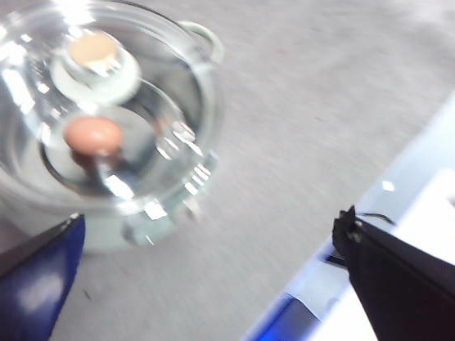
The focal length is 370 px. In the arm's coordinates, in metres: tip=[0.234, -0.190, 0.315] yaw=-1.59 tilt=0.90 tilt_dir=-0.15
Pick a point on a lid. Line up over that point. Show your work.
Lid: pixel (84, 102)
Spot straight below the gripper: (164, 321)
Offset right in the image ~ -0.086 m
Offset up in the image ~ 0.147 m
Image right, in the arm's axes = (cos(yaw), sin(yaw)) = (cos(-1.59), sin(-1.59)) = (-0.019, -1.000)
Image up, in the arm's axes = (-sin(yaw), cos(yaw)) = (1.000, -0.019)
Move = offset right * image right + offset up * image up = -0.086 * (-0.019, -1.000) + 0.147 * (1.000, -0.019) = (0.149, 0.083) m
Target = tip + move = (0.234, -0.190) + (0.149, 0.083) = (0.383, -0.107) m
Distance to move = sqrt(0.149**2 + 0.083**2) = 0.171 m
Lined up before the move (within 0.02 m)? 0.171 >= 0.02, so no
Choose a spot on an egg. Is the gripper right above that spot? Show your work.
Egg: pixel (92, 135)
Spot straight below the gripper: (164, 321)
Offset right in the image ~ -0.081 m
Offset up in the image ~ 0.133 m
Image right, in the arm's axes = (cos(yaw), sin(yaw)) = (cos(-1.59), sin(-1.59)) = (-0.019, -1.000)
Image up, in the arm's axes = (-sin(yaw), cos(yaw)) = (1.000, -0.019)
Move = offset right * image right + offset up * image up = -0.081 * (-0.019, -1.000) + 0.133 * (1.000, -0.019) = (0.135, 0.078) m
Target = tip + move = (0.234, -0.190) + (0.135, 0.078) = (0.369, -0.112) m
Distance to move = sqrt(0.135**2 + 0.078**2) = 0.156 m
Lined up (within 0.02 m)? 0.156 >= 0.02, so no
